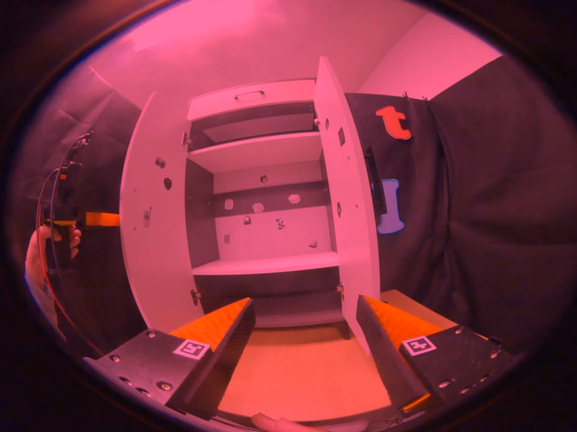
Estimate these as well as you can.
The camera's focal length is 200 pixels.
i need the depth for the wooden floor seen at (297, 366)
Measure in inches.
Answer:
15.4 inches
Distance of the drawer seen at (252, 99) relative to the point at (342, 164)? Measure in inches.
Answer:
16.1 inches
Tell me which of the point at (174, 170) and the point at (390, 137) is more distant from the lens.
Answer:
the point at (390, 137)
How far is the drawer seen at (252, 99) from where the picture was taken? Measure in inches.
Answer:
19.8 inches
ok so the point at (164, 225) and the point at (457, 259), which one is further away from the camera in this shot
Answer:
the point at (457, 259)
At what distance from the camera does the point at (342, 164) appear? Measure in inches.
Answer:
14.1 inches
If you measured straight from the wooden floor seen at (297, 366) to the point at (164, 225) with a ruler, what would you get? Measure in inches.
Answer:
23.4 inches
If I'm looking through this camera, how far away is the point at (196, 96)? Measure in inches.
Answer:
20.0 inches
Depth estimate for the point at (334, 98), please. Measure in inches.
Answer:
12.8 inches
